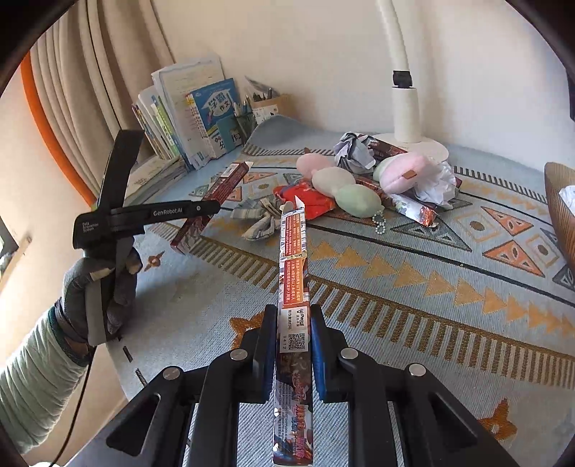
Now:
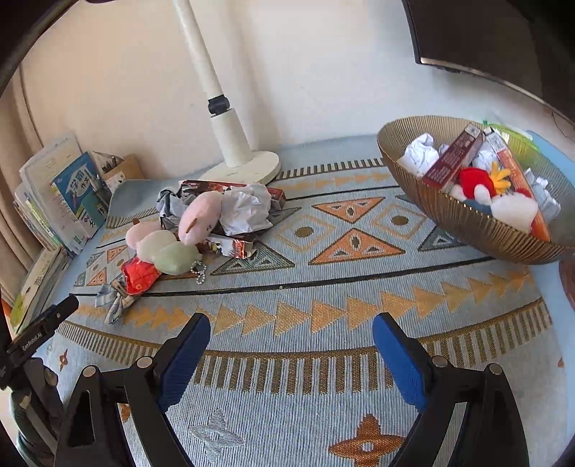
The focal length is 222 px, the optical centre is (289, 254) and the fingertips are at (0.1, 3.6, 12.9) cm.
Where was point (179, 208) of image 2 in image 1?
[363, 155]
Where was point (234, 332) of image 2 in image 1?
[417, 291]
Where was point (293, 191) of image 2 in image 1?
[463, 186]
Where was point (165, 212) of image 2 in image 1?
[347, 153]
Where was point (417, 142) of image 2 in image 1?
[569, 188]
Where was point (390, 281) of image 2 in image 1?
[534, 295]
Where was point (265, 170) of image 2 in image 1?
[439, 157]
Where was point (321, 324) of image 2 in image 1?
[490, 309]
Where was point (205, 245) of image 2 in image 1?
[388, 200]
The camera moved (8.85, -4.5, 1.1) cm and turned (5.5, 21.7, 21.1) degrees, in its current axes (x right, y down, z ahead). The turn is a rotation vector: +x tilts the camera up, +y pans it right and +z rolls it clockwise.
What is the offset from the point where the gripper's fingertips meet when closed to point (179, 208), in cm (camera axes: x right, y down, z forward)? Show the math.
Match in image 1: (363, 155)
Lens distortion: too large to triangulate
Depth by eye ~ 24.5 cm
Right of the camera ~ -13.6 cm
Down from the camera ~ -5.7 cm
From the fingertips = (right, down, depth) - fingertips = (-13.6, -5.7, 24.5) - (0.1, 3.6, 12.9) = (-13.7, -9.3, 11.6) cm
Is that point where the fingertips would close? no
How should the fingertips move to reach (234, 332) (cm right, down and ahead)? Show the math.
Match in image 1: (417, 291)
Lens distortion: too large to triangulate
Depth by eye ~ 16.6 cm
Right of the camera ~ -4.4 cm
Down from the camera ~ 6.2 cm
From the fingertips = (right, down, depth) - fingertips = (-4.4, 6.2, 16.6) - (0.1, 3.6, 12.9) = (-4.5, 2.6, 3.7) cm
Is that point where the fingertips would close? no
